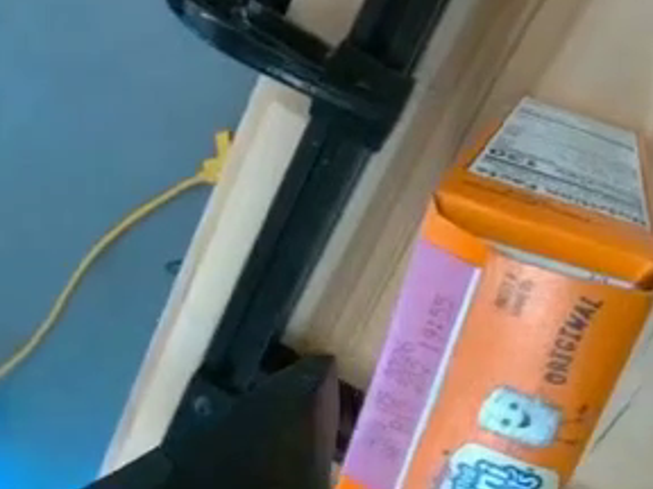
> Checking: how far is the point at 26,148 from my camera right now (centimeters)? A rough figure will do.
About 139 cm from the camera.
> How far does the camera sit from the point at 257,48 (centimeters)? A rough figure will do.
Roughly 21 cm from the viewpoint.
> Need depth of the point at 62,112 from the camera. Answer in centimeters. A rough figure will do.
It's 134 cm away.
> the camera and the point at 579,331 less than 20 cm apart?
Yes
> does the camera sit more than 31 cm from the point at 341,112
No
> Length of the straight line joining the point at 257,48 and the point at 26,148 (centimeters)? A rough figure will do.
Straight line: 128 cm.
